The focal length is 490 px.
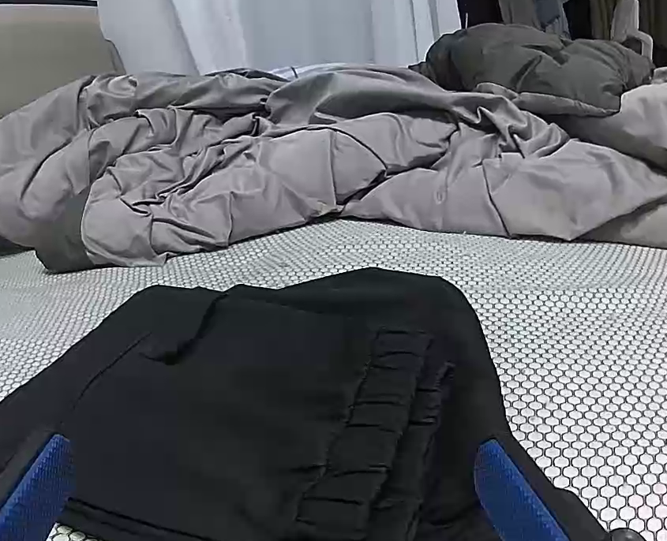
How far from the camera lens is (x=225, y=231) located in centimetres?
68.2

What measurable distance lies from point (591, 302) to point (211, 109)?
2.558ft

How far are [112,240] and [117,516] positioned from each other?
533 mm

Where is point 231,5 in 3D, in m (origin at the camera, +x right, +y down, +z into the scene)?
(-0.371, -1.062, 1.702)

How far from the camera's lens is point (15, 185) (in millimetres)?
782

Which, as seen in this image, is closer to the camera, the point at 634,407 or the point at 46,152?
the point at 634,407

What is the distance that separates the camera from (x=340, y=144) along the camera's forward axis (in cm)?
73.4

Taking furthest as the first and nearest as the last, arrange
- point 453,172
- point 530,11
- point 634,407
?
point 530,11, point 453,172, point 634,407

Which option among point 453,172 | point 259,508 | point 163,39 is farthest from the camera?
point 163,39

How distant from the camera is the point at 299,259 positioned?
59.6cm

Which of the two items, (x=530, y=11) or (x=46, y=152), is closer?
(x=46, y=152)

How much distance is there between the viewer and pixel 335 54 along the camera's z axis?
1.743 metres

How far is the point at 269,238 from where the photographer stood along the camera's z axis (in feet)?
2.234

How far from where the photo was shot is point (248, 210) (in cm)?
69.7

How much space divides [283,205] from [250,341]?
0.419m

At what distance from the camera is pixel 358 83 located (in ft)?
2.577

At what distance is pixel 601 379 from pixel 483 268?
0.688 ft

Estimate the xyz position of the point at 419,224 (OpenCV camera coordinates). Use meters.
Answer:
(0.119, -0.064, 0.663)

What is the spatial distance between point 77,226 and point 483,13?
12.127ft

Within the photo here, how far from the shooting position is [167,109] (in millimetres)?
901

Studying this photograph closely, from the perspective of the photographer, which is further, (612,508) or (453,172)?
(453,172)

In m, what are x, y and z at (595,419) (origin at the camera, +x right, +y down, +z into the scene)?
(0.181, 0.096, 0.285)

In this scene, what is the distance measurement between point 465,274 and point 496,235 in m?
0.136
